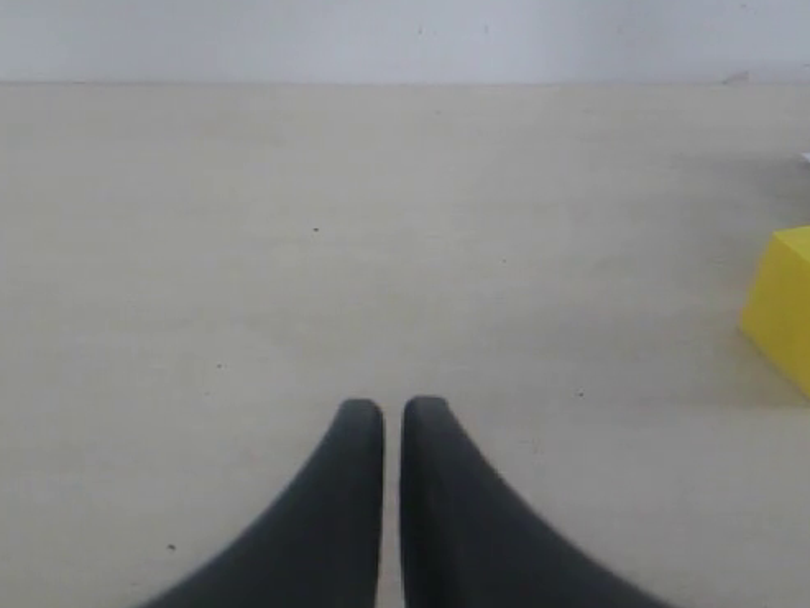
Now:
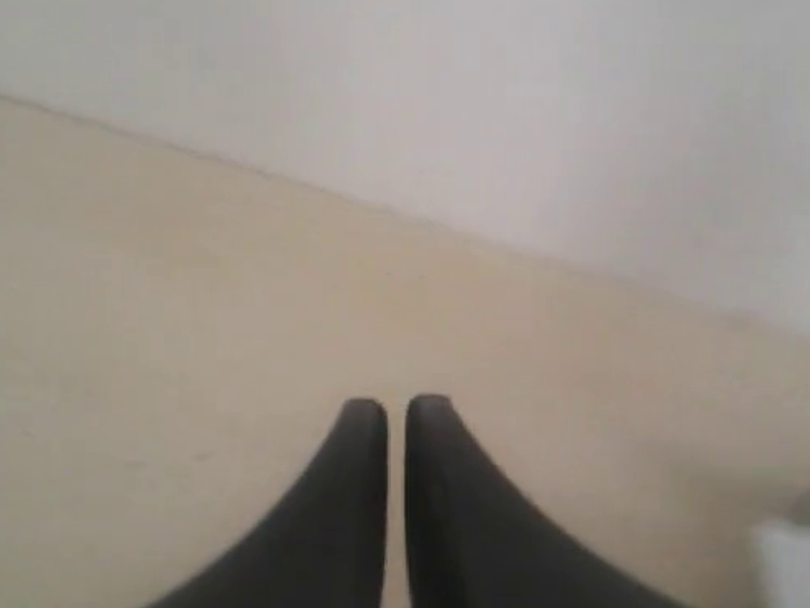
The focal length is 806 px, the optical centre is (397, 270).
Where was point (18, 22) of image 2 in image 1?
[50, 0]
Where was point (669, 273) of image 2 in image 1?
[650, 38]
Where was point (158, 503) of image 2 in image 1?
[274, 261]
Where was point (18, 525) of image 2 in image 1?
[169, 289]
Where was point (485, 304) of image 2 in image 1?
[500, 110]
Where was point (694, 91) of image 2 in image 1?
out of view
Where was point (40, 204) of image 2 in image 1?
[108, 128]
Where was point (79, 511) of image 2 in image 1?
[213, 275]
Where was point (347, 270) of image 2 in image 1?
[374, 114]
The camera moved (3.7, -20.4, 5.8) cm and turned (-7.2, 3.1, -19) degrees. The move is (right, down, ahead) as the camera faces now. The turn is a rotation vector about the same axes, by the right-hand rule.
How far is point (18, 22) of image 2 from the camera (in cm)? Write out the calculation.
Match in image 1: (50, 0)
Lens distortion: small
Without the rotation = (50, 0) rotated by (7.2, -3.1, 19) degrees = (109, -241)
Disparity in y = -241 - 22 = -263 px
Pixels from centre = -241 - 270 = -511 px
Depth = (focal length · move down - pixels from centre · move ahead) / disparity = (806 · (-20.4) - (-511) · 5.8) / (-263) = (-16442.4 - (-2963.8)) / (-263) = -13478.6 / (-263) = 51.2 cm
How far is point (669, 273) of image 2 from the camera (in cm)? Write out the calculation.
Match in image 1: (650, 38)
Lens distortion: small
Without the rotation = (650, 38) rotated by (7.2, -3.1, 19) degrees = (691, 23)
Disparity in y = 23 - 273 = -250 px
Pixels from centre = 23 - 270 = -247 px
Depth = (focal length · move down - pixels from centre · move ahead) / disparity = (806 · (-20.4) - (-247) · 5.8) / (-250) = (-16442.4 - (-1432.6)) / (-250) = -15009.8 / (-250) = 60.0 cm
